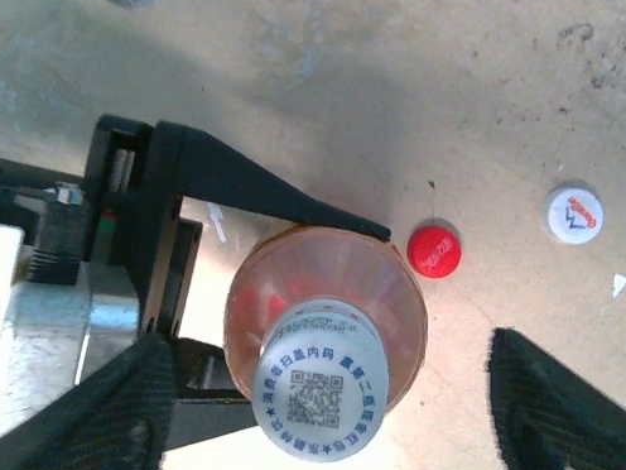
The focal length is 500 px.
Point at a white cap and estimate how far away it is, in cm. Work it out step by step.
Location: (573, 214)
Endpoints: (544, 215), (603, 215)
Apparent size = 603 - 544 = 59 px
Real size ≈ 3.3 cm
Depth = focal length * real size / apparent size = 500 * 3.3 / 59 = 28.0 cm
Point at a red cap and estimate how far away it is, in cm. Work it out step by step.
Location: (434, 250)
Endpoints: (408, 251), (460, 251)
Apparent size = 460 - 408 = 52 px
Real size ≈ 2.9 cm
Depth = focal length * real size / apparent size = 500 * 2.9 / 52 = 27.9 cm
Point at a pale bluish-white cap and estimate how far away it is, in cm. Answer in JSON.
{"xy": [321, 401], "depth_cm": 10.5}
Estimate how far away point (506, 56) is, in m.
0.295
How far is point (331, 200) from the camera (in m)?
0.294
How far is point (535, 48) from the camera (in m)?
0.295
